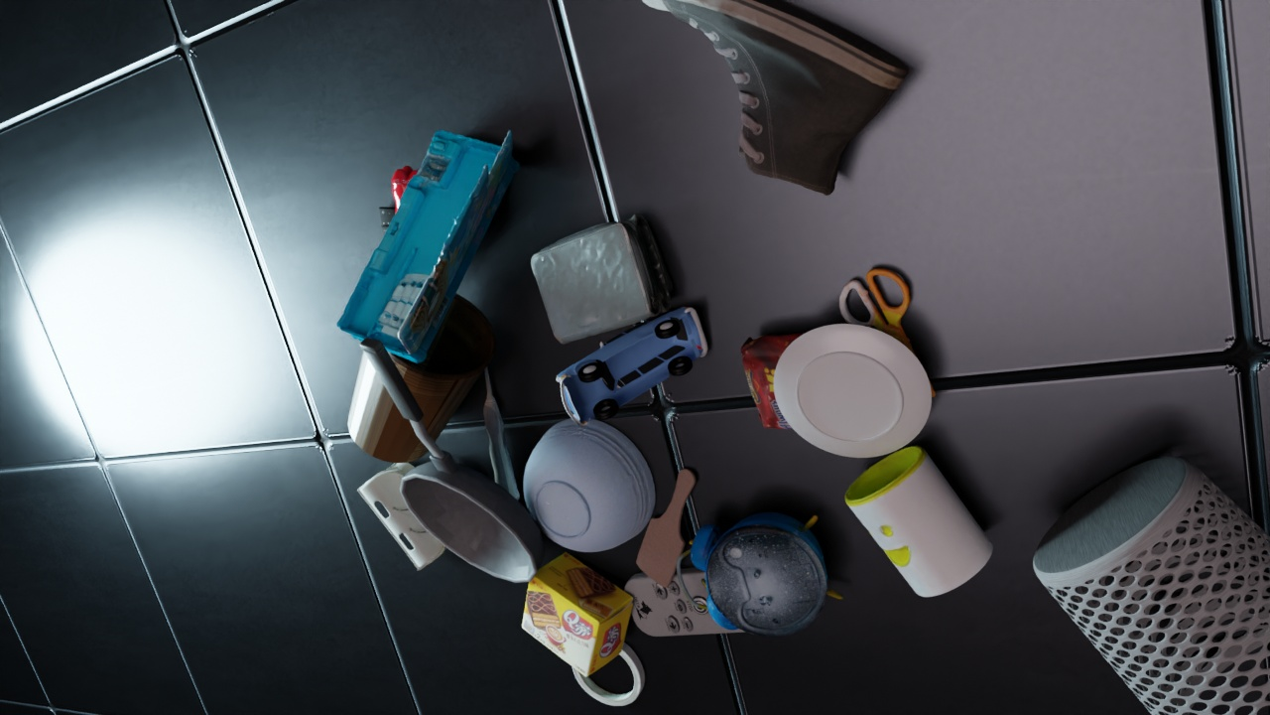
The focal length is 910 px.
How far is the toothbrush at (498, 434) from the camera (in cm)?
102.7
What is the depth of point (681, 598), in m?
0.98
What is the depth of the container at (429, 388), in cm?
99.2
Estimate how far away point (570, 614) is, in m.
0.99
